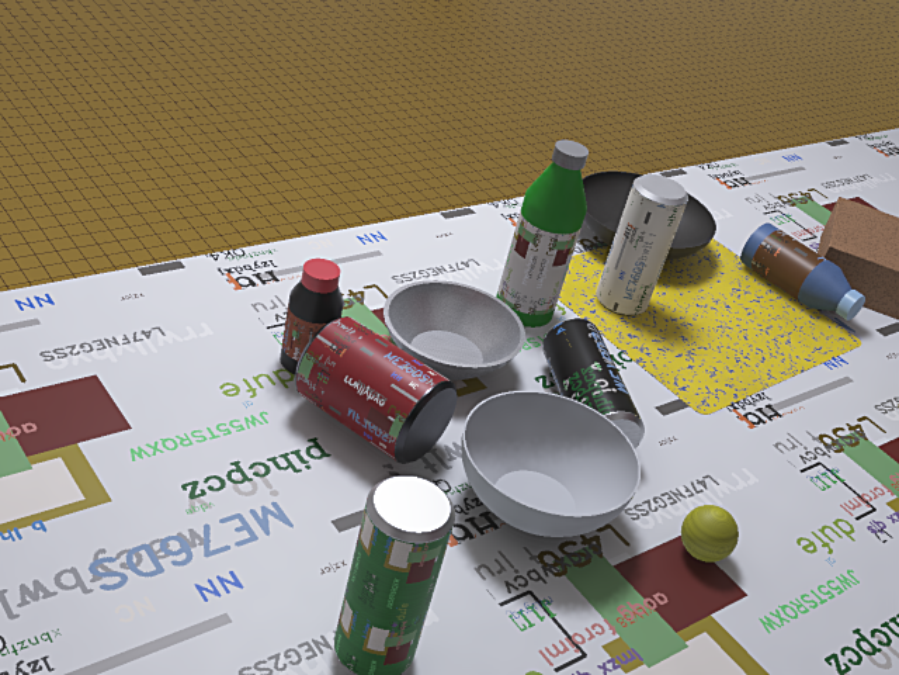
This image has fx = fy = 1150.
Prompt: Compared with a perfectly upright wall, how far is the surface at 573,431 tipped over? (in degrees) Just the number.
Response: 27

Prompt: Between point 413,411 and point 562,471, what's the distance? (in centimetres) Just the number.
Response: 14

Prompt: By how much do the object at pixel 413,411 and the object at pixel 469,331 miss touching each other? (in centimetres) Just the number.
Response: 2

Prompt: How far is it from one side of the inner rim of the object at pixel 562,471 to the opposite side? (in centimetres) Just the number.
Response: 13

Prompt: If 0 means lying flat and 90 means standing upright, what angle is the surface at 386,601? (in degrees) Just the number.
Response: 90

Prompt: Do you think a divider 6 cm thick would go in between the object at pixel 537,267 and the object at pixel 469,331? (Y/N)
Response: N

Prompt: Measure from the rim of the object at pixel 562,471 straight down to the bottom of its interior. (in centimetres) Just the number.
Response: 5

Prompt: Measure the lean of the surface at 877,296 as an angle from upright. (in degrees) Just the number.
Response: 0

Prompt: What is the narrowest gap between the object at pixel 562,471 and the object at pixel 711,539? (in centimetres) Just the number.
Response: 5

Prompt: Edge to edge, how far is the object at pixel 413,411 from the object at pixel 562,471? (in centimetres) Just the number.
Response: 2

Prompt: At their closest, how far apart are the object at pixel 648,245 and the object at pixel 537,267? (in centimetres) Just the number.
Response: 5

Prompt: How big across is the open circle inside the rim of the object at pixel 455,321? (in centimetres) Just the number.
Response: 12

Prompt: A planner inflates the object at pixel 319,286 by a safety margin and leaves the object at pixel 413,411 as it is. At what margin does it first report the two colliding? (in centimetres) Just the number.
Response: 1

